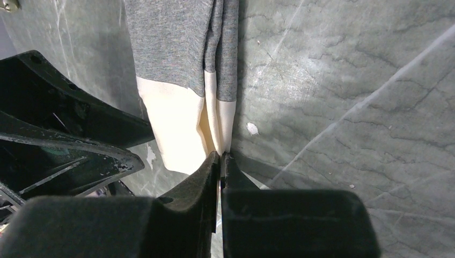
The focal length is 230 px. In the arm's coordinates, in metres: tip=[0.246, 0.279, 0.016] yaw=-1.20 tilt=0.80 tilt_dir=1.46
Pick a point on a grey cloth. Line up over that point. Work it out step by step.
Grey cloth: pixel (184, 31)
Where the gripper would land: (227, 153)
Offset right in the image ≈ -0.015 m
Offset up in the image ≈ 0.075 m
Image right, in the arm's axes = (cos(yaw), sin(yaw)) = (cos(-1.20), sin(-1.20)) = (0.362, -0.932)
Image up, in the arm's axes = (-sin(yaw), cos(yaw)) = (0.932, 0.362)
Move = offset right * image right + offset up * image up = -0.015 * (0.362, -0.932) + 0.075 * (0.932, 0.362) = (0.064, 0.041) m
Target = tip + move = (0.246, 0.279) + (0.064, 0.041) = (0.310, 0.320) m
Length of the move = sqrt(0.064^2 + 0.041^2) = 0.076 m
Already lined up (within 0.02 m)? 0.076 >= 0.02, so no
